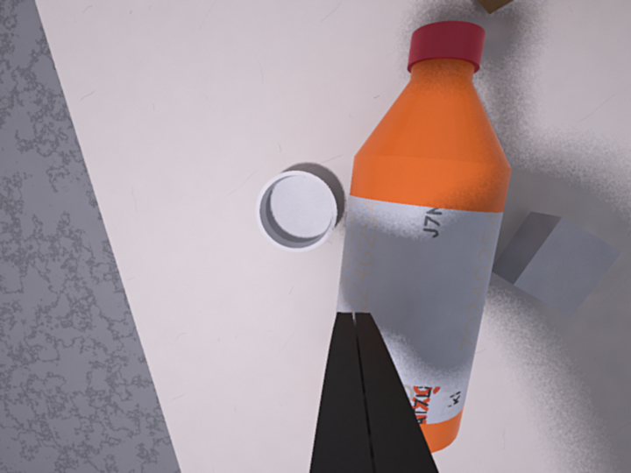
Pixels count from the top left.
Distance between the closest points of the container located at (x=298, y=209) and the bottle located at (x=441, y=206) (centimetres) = 0.8cm
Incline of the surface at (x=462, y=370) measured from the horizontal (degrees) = 40 deg
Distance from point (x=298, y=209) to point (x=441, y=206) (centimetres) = 8.9cm
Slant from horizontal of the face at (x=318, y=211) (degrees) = 0 deg
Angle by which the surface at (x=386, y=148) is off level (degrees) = 52 deg
